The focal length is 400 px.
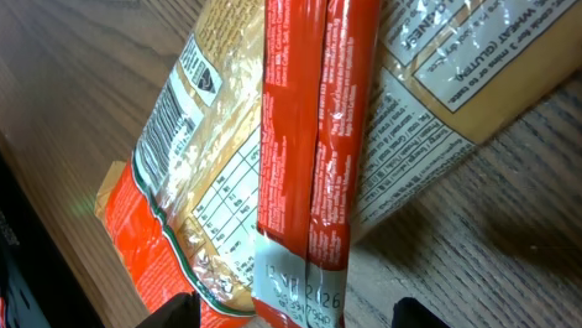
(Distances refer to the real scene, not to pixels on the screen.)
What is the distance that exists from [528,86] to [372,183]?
3.8cm

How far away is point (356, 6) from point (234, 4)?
0.042 metres

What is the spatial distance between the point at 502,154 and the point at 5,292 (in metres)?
0.338

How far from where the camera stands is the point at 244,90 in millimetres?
110

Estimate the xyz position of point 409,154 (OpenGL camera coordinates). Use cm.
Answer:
(2.7, 0.2, -9.0)

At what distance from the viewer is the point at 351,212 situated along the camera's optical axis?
0.103 m

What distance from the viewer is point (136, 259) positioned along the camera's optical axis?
16.4 cm

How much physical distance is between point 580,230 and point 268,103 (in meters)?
0.081

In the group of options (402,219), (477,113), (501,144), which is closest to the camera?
(477,113)

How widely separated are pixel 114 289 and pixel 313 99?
0.219 metres

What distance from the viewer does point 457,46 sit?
76mm

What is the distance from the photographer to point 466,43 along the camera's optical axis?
0.246 ft

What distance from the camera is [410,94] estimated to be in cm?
8.3

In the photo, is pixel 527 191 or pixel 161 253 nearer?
pixel 527 191

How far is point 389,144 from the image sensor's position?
0.090m

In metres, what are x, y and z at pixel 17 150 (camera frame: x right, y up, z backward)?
(-0.206, 0.010, -0.303)

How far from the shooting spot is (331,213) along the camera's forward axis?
0.094 metres

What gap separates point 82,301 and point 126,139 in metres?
0.144

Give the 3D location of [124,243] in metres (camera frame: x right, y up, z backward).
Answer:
(-0.070, -0.033, -0.168)

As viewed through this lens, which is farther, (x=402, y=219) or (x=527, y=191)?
(x=402, y=219)

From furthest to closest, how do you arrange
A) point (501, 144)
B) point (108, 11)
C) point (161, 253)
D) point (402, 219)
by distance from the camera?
1. point (108, 11)
2. point (161, 253)
3. point (402, 219)
4. point (501, 144)

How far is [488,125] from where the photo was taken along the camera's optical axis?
8.4 centimetres
